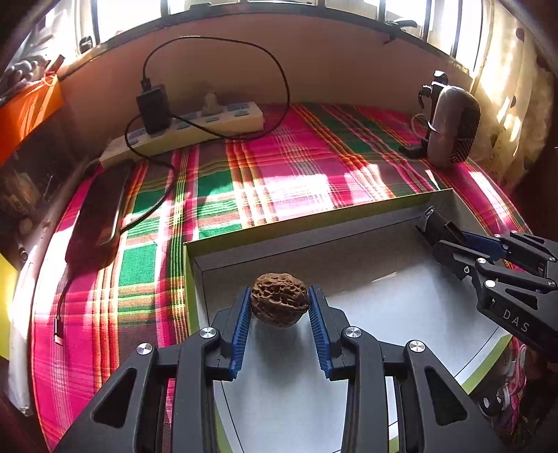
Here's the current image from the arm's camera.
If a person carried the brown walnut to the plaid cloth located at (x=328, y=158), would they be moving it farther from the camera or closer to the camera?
farther
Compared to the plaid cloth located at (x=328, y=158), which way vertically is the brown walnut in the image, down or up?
down
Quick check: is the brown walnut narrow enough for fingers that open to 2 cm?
no
